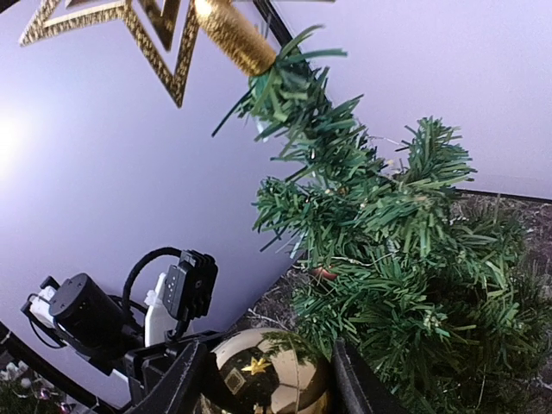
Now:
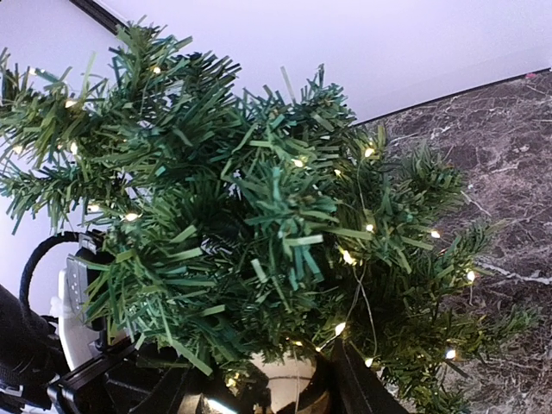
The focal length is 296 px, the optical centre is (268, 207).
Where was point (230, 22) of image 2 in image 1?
[379, 52]
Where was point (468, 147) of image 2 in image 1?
[542, 255]
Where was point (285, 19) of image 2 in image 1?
[431, 72]
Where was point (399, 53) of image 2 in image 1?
[516, 146]
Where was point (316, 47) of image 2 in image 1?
[447, 108]
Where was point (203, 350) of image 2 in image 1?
on the gripper
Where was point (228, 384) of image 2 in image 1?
moved
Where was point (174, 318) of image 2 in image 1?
moved
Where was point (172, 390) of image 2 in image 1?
on the gripper
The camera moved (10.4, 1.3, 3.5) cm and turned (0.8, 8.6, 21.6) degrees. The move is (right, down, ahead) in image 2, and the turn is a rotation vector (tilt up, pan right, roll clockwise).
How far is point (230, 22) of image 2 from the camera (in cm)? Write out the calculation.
Match in image 1: (379, 52)
Lens distortion: too large to triangulate
Depth by eye ≈ 56.4 cm
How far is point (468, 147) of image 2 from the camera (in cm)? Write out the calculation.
Match in image 1: (542, 255)
Lens distortion: too large to triangulate
Depth by eye ≈ 39.8 cm
